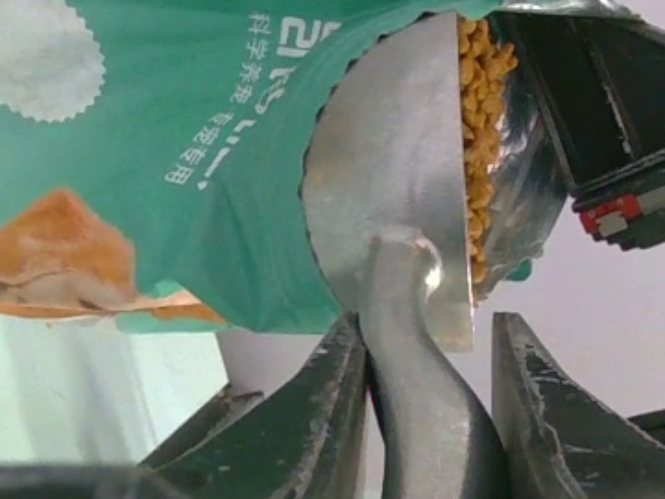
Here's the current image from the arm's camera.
Prompt: How far into the scene is the point at (590,313), counting from the camera? Use cm.
Response: 82.8 cm

Prompt: Hey, which is nearer the camera, the point at (374,411) or the point at (202,490)?
Response: the point at (202,490)

Prompt: Given 30 cm, is the point at (117,427) nearer the camera than that? True or false?
Response: false

Prompt: i need the depth for the point at (104,400)
Use cm.
Response: 60.8 cm

